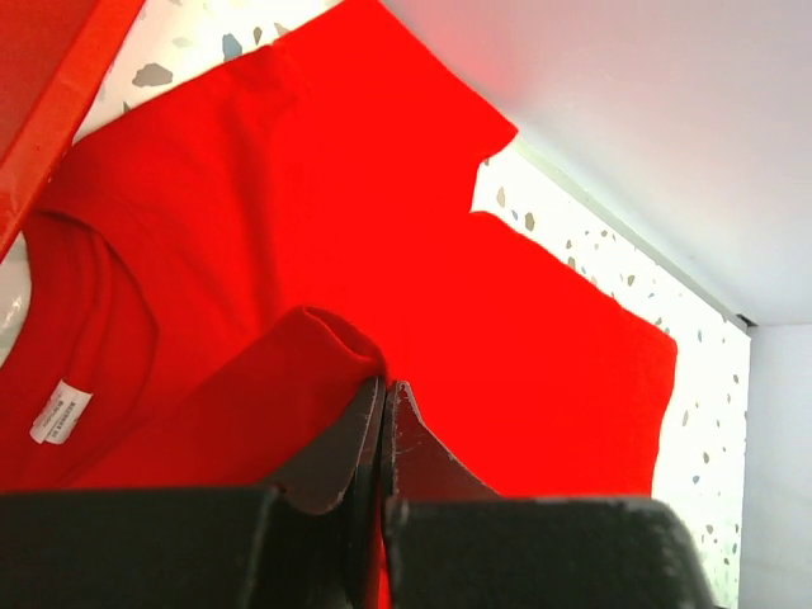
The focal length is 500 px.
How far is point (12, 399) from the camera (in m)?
0.223
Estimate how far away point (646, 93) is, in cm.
40.1
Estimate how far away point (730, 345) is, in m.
0.710
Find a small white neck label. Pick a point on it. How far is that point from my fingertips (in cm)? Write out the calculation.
Where the fingertips would meet: pixel (386, 390), depth ≈ 14.8 cm
Small white neck label: pixel (60, 412), depth ≈ 23.1 cm
Forward = object depth − fingertip depth = 23.1 − 14.8 = 8.3 cm
Right of the fingertips ≈ -15.9 cm
Down from the fingertips ≈ 2.5 cm
Distance = √(forward² + right² + down²) = √(8.3² + (-15.9)² + 2.5²) = 18.1 cm
